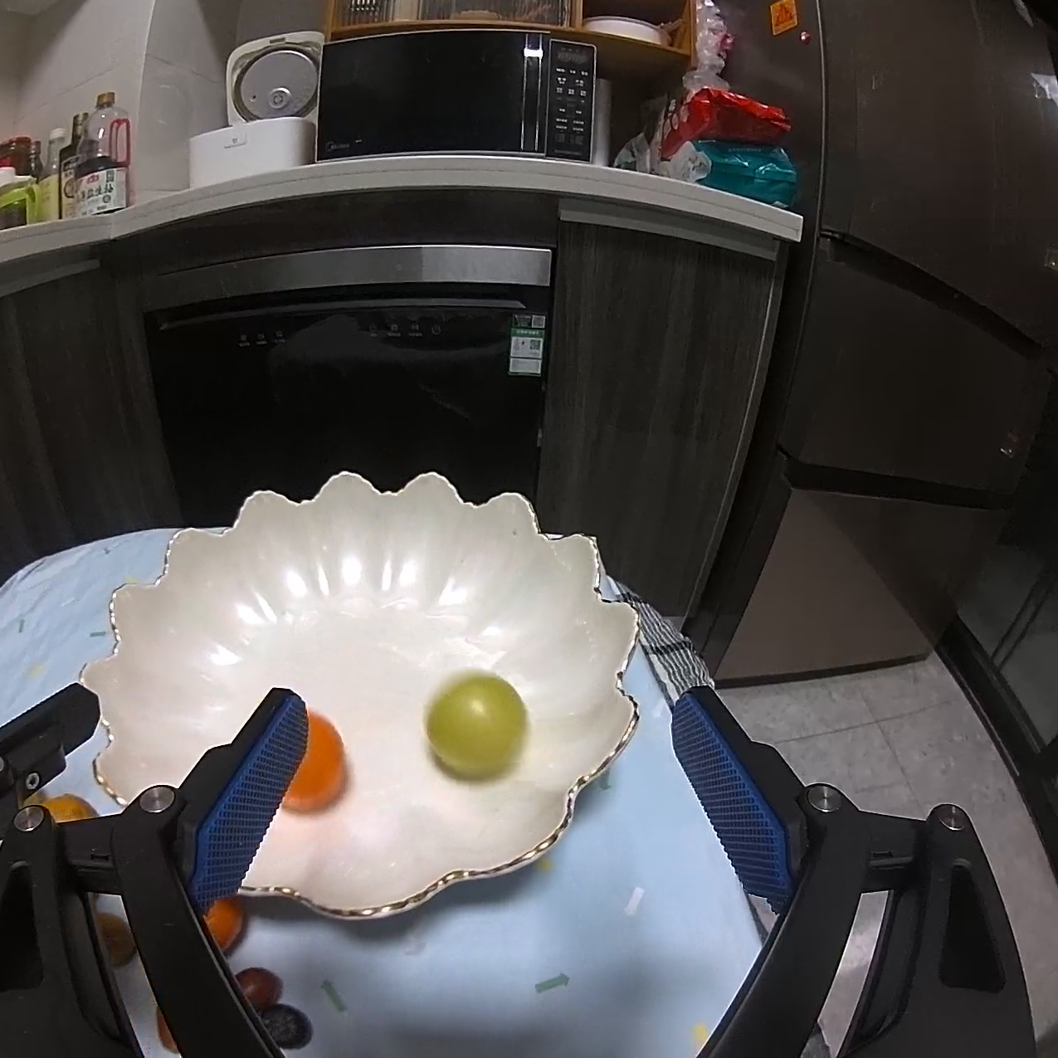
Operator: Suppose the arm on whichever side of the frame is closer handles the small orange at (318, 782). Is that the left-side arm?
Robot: yes
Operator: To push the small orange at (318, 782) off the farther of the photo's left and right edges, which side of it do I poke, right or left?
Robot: left
